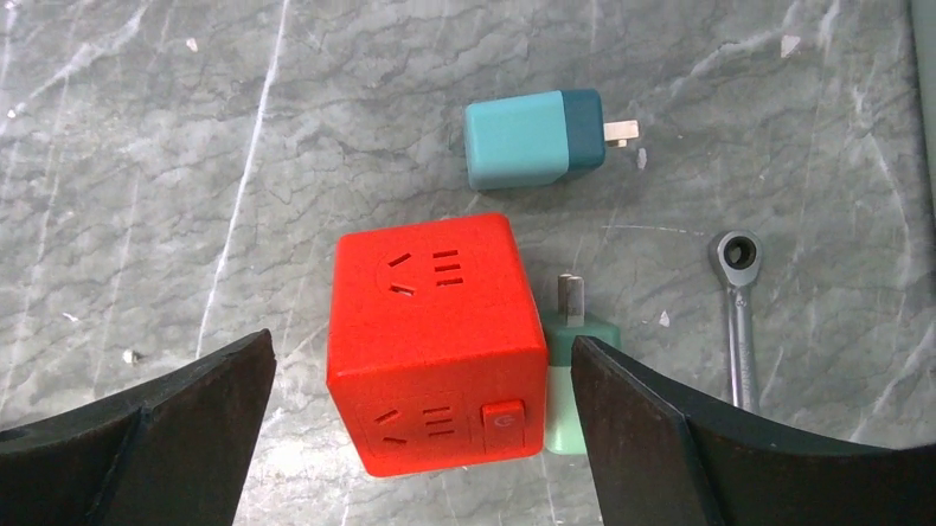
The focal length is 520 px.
- If a scanner read this picture from top to bottom, which of the red cube socket or the teal plug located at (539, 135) would get scanned first? Format: JSON
- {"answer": "the teal plug"}
- With a dark bar growing down from the image's top, would the red cube socket stay uncovered longer than the teal plug? Format: JSON
- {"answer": "yes"}
